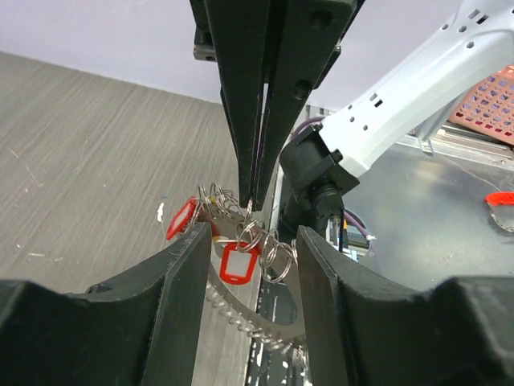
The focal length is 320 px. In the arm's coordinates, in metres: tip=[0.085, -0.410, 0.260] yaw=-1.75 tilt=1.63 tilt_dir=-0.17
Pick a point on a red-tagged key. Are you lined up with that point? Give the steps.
Red-tagged key: pixel (238, 264)
Going straight down, the gripper lands at: (215, 368)
Offset right in the picture ≈ 0.001 m
Offset up in the picture ≈ 0.017 m
Picture right, in the arm's axes = (cos(yaw), sin(yaw)) = (cos(-1.75), sin(-1.75)) = (-0.178, -0.984)
Picture up, in the arm's axes = (-sin(yaw), cos(yaw)) = (0.984, -0.178)
Move = offset right · picture right + offset up · picture up = 0.001 · (-0.178, -0.984) + 0.017 · (0.984, -0.178) = (0.017, -0.004) m
Goal = tip + move = (0.085, -0.410) + (0.017, -0.004) = (0.102, -0.414) m
Distance to move = √(0.017² + (-0.004)²) = 0.017 m
Lined up (within 0.02 m)? 0.017 < 0.02, so yes
